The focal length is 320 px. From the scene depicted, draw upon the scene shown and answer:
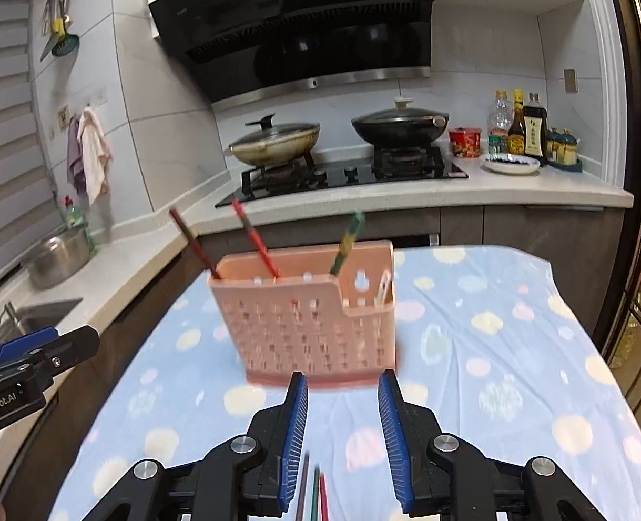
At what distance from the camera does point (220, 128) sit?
1.341m

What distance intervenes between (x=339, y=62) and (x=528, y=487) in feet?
4.296

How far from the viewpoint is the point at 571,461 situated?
7.64 inches

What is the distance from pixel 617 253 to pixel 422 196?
0.710 m

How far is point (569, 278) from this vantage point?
80.6 cm

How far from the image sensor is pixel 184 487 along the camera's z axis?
6.2 cm

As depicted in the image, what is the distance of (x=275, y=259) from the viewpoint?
35.8 cm

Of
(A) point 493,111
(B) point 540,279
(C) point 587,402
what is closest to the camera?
(C) point 587,402

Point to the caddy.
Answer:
(308,317)

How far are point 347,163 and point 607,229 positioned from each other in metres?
0.946

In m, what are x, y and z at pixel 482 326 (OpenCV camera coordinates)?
(0.218, 0.085, 0.395)

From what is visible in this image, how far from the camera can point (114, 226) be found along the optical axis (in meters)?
0.952

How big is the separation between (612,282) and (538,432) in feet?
3.116

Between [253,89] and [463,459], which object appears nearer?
[463,459]

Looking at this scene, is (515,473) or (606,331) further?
(606,331)

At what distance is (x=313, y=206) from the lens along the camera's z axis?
83.1 cm

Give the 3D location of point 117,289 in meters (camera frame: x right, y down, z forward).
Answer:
(-0.425, 0.047, 0.585)

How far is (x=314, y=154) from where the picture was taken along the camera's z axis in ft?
4.368
